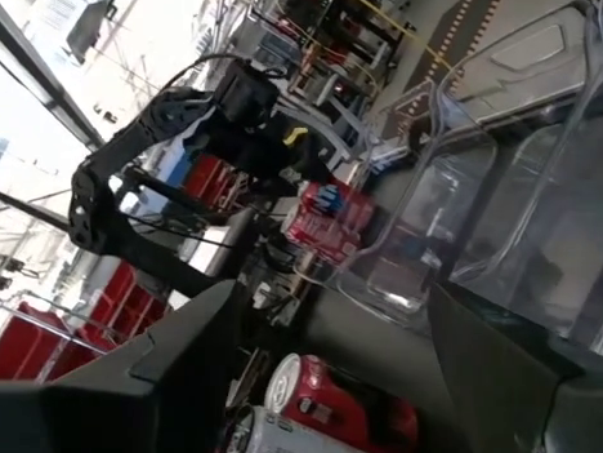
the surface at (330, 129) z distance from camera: 2732 millimetres.
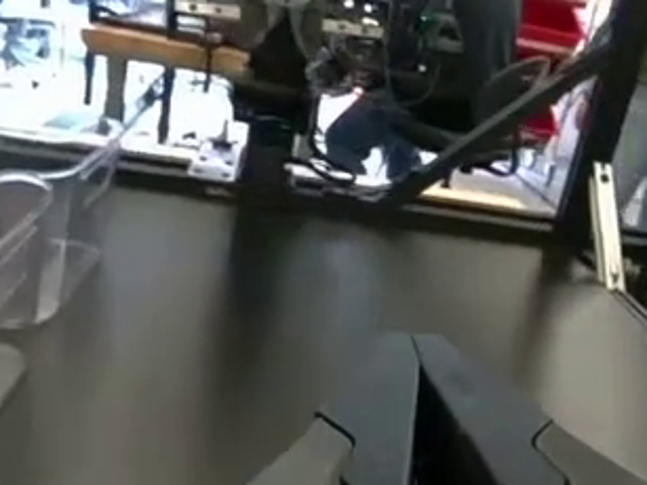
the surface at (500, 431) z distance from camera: 70 millimetres.
